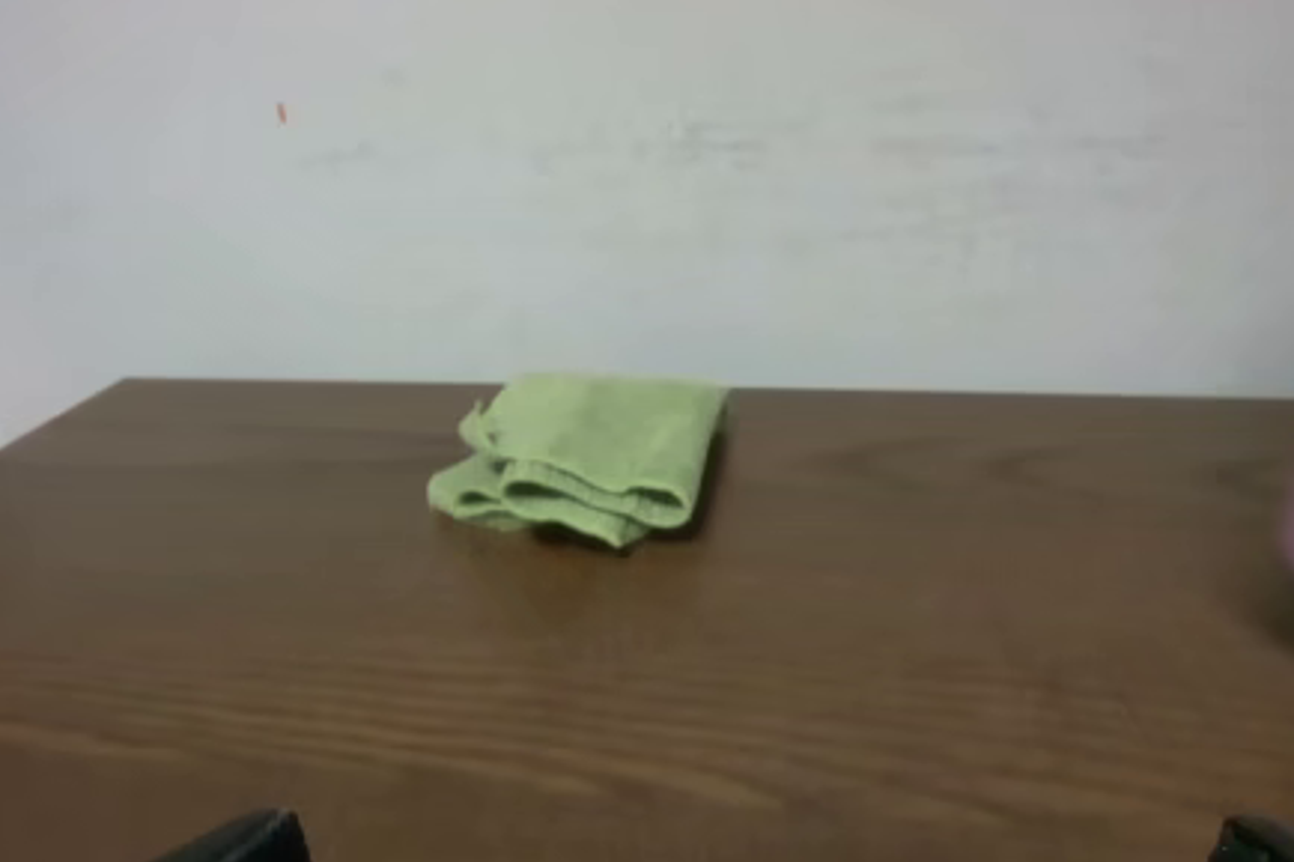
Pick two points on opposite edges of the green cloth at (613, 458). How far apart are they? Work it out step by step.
Real size: about 12.8 cm
Edge pixels: (459, 434), (700, 472)
Size in pixels = sqrt((700 - 459)^2 + (472 - 434)^2) = 244 px
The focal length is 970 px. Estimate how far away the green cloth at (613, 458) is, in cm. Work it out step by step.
Distance from the camera = focal length * real size / size in pixels = 970 * 12.8 / 244 = 50.9 cm
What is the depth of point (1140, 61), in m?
0.532
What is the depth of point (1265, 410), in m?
0.574
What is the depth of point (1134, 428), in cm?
55.8
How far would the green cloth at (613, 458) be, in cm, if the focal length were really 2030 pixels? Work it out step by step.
Distance from the camera = focal length * real size / size in pixels = 2030 * 12.8 / 244 = 106.5 cm
